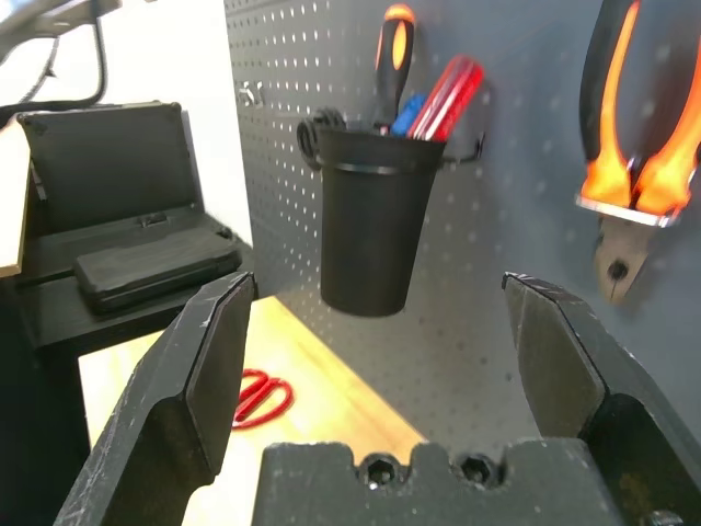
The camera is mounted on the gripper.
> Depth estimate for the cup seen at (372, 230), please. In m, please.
Approx. 0.27 m
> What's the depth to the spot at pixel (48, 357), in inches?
Approx. 31 in
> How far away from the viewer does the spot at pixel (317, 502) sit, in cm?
Approx. 5 cm
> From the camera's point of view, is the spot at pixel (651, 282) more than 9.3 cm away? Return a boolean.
True
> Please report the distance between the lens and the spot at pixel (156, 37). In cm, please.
Approx. 128 cm
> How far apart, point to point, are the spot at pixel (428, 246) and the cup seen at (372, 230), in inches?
Approx. 4 in
